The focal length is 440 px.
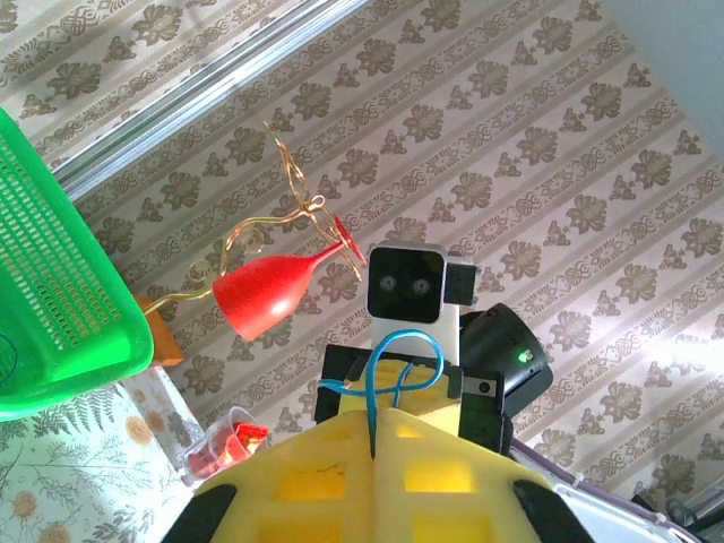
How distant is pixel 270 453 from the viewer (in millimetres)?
73

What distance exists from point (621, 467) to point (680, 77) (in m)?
0.641

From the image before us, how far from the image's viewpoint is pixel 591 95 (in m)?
0.740

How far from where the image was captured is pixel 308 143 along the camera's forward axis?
2.444ft

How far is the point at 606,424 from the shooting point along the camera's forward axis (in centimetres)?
71.4

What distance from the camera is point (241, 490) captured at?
0.205ft

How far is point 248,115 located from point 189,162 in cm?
12.7

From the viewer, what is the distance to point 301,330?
72.3 centimetres

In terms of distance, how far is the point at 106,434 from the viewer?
472mm

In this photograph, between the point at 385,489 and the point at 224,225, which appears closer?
the point at 385,489

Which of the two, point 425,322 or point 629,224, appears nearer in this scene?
point 425,322

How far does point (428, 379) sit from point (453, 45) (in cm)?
70.9

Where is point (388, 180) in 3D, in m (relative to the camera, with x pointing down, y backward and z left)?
(-0.154, -0.741, -0.038)

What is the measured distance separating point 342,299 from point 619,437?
1.660 ft

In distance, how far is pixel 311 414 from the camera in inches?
28.18

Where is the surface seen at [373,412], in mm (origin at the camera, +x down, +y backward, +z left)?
(28, -89, -2)

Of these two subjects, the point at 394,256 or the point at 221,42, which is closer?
the point at 394,256

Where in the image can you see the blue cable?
(396, 351)
